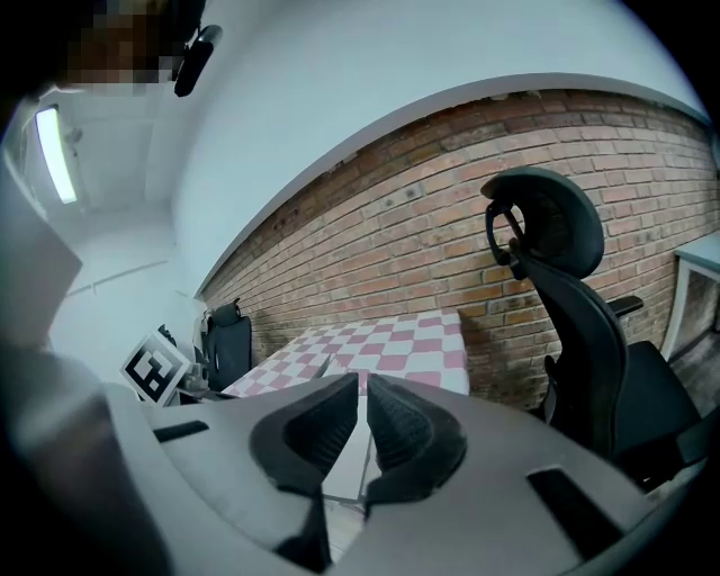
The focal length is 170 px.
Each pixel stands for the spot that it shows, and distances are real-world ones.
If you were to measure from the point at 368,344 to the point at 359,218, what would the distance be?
0.483 meters

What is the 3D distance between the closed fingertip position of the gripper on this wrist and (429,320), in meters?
0.540

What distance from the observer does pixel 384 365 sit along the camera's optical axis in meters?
0.433

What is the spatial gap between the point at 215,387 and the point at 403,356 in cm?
164.5

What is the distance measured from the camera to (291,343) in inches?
32.24

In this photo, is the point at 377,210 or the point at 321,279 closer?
the point at 377,210

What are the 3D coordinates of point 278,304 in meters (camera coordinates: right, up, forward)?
(-0.561, -0.107, 1.074)

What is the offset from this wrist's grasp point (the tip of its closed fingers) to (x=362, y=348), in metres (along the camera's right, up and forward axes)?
(0.010, -0.149, 0.450)

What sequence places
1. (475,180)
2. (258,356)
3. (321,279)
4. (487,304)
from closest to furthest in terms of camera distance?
(475,180)
(487,304)
(321,279)
(258,356)

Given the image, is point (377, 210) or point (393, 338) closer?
point (393, 338)

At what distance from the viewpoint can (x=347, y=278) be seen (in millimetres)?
767

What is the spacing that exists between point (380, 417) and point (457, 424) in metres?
0.050

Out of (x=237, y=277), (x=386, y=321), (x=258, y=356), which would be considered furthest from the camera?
(x=258, y=356)

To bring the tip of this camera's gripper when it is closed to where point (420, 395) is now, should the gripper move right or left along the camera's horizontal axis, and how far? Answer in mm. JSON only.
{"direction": "right", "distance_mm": 37}

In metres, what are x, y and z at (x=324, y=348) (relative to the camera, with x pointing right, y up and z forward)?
(-0.149, -0.239, 0.650)

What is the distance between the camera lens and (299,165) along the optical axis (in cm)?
54.6

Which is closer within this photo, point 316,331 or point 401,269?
point 401,269

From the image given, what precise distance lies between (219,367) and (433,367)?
1.502 metres

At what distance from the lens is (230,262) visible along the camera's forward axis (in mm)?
1263

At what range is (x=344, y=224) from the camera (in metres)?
0.692

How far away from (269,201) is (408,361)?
2.747 feet

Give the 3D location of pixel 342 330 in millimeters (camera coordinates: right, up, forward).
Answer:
(-91, -196, 781)

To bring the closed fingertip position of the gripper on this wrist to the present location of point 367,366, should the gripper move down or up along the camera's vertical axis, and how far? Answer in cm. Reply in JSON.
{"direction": "down", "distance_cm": 16.5}

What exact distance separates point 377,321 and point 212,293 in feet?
7.230

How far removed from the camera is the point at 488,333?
558mm

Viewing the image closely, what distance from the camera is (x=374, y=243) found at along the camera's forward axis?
0.662 meters

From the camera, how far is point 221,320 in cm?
104.1
